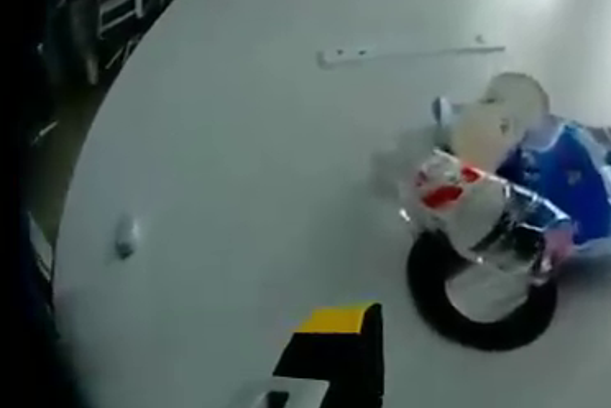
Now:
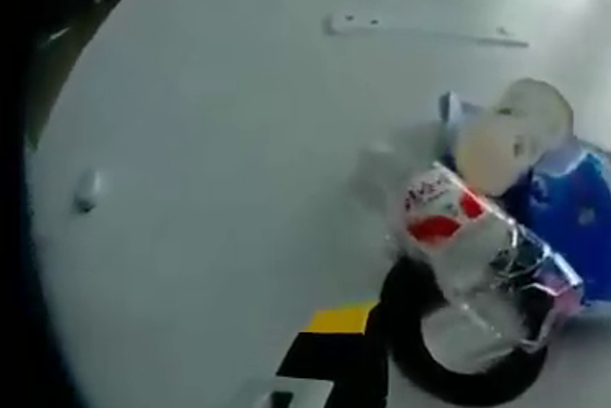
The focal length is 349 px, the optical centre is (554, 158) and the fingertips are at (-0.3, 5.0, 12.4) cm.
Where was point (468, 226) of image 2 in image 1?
[470, 189]
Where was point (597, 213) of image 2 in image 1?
[582, 173]
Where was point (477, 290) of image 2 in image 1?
[486, 242]
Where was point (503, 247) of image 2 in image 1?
[501, 202]
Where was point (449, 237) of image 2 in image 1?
[456, 201]
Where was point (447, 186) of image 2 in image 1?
[449, 165]
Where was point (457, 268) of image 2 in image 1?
[468, 228]
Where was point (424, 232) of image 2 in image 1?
[436, 200]
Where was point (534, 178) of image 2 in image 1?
[523, 154]
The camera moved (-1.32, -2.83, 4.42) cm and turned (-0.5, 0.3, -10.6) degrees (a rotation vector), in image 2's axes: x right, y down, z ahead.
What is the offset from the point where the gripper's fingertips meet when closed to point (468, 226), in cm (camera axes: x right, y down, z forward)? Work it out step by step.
Match in image 1: (470, 189)
Lens distortion: small
Without the rotation = (470, 189) rotated by (0.5, -0.3, 10.6) degrees = (464, 170)
Parallax in y = 170 - 226 = -56 px
Pixels from centre = 170 - 158 = 12 px
Depth = (focal length * move down - pixels from centre * move ahead) / parallax = (349 * (-2.83) - 12 * 4.42) / (-56) = (-987.67 - 53.04) / (-56) = -1040.71 / (-56) = 18.6 cm
Right of the camera = (x - centre x) * depth / focal length = (468 - 554) * 18.6 / 349 = -4.6 cm
Down from the camera = (y - centre y) * depth / focal length = (226 - 158) * 18.6 / 349 = 3.6 cm
From the fingertips = (right, down, depth) - fingertips = (-4.6, 3.6, 18.6) - (-0.3, 5.0, 12.4) = (-4.3, -1.4, 6.2) cm
Between the fingers? no
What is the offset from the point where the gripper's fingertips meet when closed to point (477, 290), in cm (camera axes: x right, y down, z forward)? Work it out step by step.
Match in image 1: (486, 242)
Lens distortion: too large to triangulate
Depth ≈ 18.3 cm
Right of the camera ≈ -4.4 cm
Down from the camera ≈ 7.4 cm
From the fingertips = (right, down, depth) - fingertips = (-4.4, 7.4, 18.3) - (-0.3, 5.0, 12.4) = (-4.1, 2.4, 5.9) cm
Between the fingers? no
